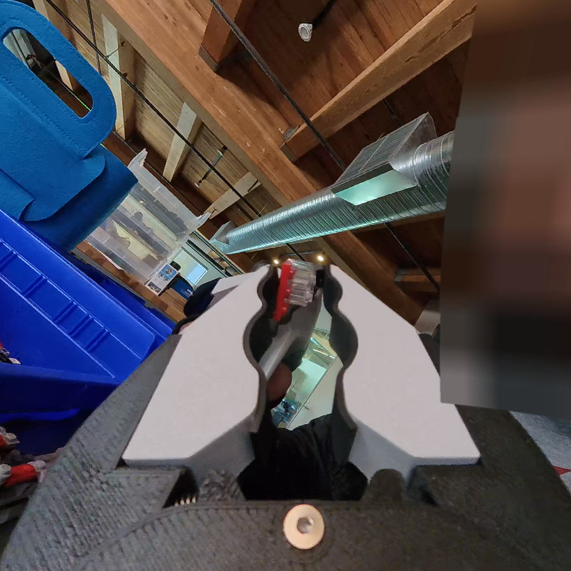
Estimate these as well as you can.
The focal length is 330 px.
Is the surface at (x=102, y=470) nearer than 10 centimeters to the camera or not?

Yes

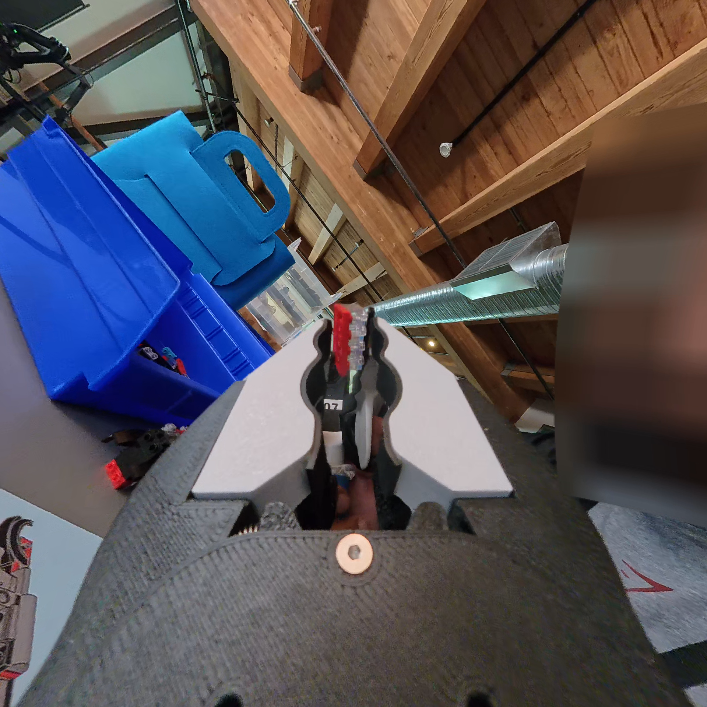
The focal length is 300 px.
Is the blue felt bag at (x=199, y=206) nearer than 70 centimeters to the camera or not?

Yes

